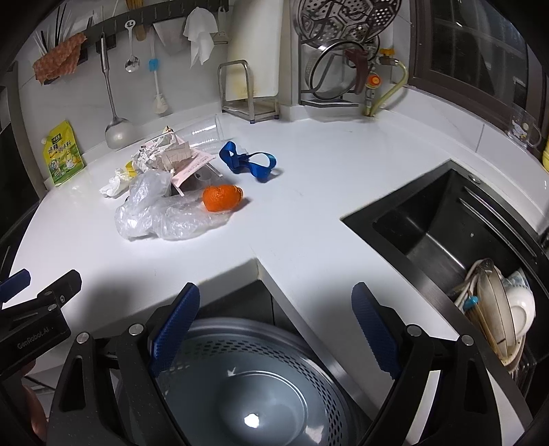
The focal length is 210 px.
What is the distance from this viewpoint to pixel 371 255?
17.8 centimetres

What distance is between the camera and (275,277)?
0.167 meters

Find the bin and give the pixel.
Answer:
(254, 387)

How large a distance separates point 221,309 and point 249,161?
192 millimetres

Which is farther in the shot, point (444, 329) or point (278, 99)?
point (278, 99)

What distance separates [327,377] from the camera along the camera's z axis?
0.165 meters

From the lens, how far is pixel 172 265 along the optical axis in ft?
0.577

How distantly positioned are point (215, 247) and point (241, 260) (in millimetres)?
31

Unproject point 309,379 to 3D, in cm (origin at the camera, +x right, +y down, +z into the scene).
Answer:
(4.2, 18.0, 21.5)

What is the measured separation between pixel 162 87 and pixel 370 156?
58.9 cm

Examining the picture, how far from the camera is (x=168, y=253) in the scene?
0.185m

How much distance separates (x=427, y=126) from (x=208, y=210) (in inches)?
24.13

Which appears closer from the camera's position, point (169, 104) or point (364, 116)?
point (169, 104)

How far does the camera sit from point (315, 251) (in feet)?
0.602

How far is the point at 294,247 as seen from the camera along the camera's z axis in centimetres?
18.8

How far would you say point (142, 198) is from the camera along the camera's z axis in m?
0.182

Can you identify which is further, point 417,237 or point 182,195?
point 417,237

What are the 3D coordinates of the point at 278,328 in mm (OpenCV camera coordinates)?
(2, 95, 196)
